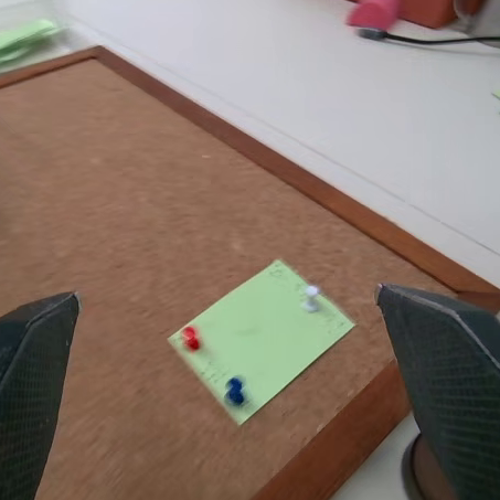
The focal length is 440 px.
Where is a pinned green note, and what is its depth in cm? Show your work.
Location: (265, 334)
Edge pixels: (203, 383), (317, 287)
Span in the image = √((317 − 203)² + (383 − 287)²) = 149 px
Actual span ≈ 7.0 cm
Distance = focal length × actual span / span in the image = 440 × 7.0 / 149 = 20.7 cm
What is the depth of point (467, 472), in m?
0.070
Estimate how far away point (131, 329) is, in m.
0.204
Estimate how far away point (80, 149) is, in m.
0.303
